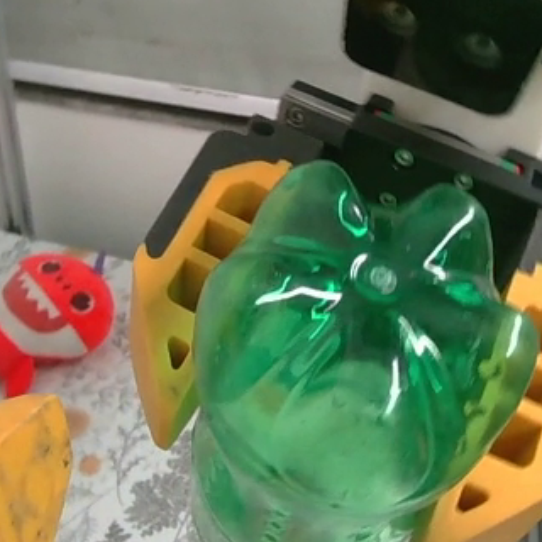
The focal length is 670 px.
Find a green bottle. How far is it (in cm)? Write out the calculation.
Position in the image: (365, 363)
Opposite edges: (195, 371), (532, 371)
Size in the image = 532 − 195 = 337 px
True size ≈ 5.7 cm
Distance from the camera = focal length × true size ÷ size in the image = 670 × 5.7 ÷ 337 = 11.3 cm
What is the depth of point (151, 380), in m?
0.138
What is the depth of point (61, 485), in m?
0.093
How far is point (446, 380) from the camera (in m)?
0.105
